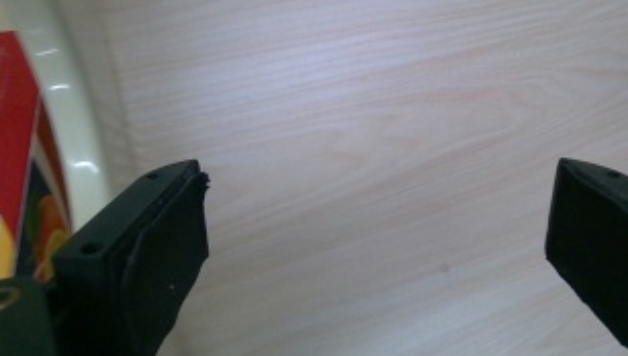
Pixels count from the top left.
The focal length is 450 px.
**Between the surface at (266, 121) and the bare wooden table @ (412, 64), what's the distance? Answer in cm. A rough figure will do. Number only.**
11

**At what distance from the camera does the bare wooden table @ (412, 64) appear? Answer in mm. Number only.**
294

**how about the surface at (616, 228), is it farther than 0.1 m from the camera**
No.

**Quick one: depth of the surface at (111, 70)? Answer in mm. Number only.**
255

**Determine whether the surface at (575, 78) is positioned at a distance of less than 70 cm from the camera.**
Yes.

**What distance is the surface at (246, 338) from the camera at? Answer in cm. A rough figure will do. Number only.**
28

